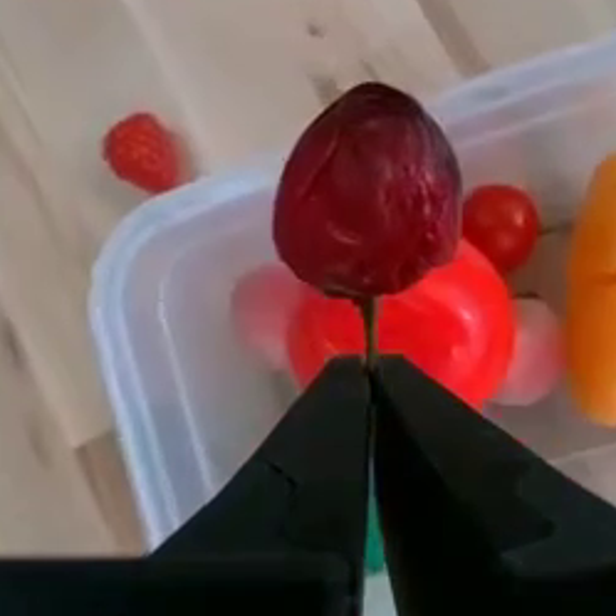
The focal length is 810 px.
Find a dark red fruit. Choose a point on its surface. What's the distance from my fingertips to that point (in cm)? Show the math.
Where the fingertips would meet: pixel (378, 388), depth: about 10.9 cm
Dark red fruit: pixel (364, 194), depth: about 10.0 cm
Ahead = object depth - fingertip depth = 10.0 - 10.9 = -0.9 cm
Right of the fingertips: about -0.3 cm
Down from the fingertips: about -2.6 cm
Total distance = sqrt(ahead^2 + right^2 + down^2) = sqrt((-0.9)^2 + (-0.3)^2 + (-2.6)^2) = 2.8 cm
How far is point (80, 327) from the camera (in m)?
0.284
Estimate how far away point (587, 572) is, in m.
0.044
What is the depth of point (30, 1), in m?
0.298
